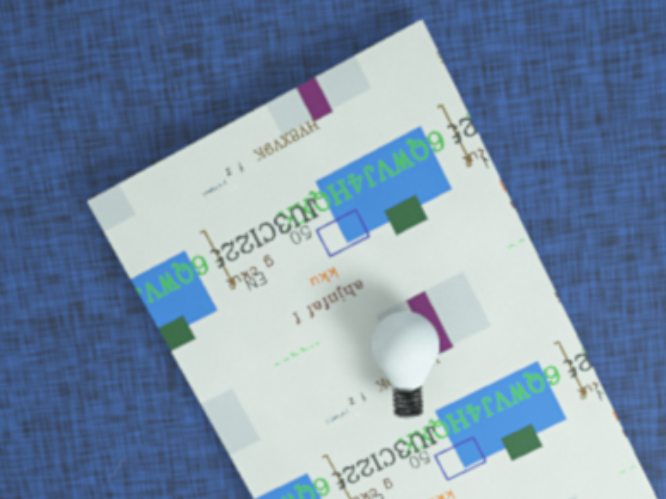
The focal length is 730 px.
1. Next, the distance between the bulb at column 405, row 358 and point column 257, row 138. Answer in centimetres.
About 10.0 centimeters.
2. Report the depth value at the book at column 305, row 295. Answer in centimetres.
About 28.6 centimeters.
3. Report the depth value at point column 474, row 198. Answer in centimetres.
About 28.1 centimeters.
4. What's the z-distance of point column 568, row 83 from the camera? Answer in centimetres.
About 28.7 centimeters.
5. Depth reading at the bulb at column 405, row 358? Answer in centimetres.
About 26.3 centimeters.
